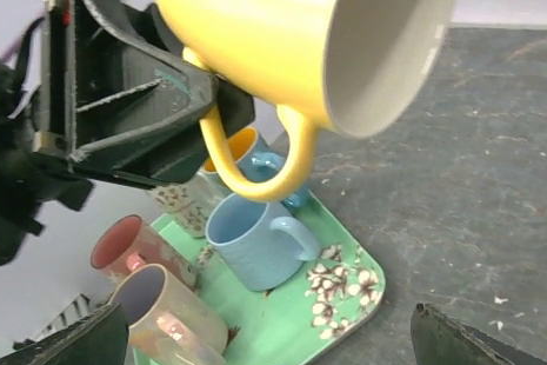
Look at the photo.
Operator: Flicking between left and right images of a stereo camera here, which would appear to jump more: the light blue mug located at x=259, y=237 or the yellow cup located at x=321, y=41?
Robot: The yellow cup
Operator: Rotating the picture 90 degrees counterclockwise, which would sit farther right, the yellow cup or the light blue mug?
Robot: The light blue mug
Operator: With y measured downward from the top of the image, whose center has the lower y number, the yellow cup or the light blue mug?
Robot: The yellow cup
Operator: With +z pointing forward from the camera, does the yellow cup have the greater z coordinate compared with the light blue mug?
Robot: No
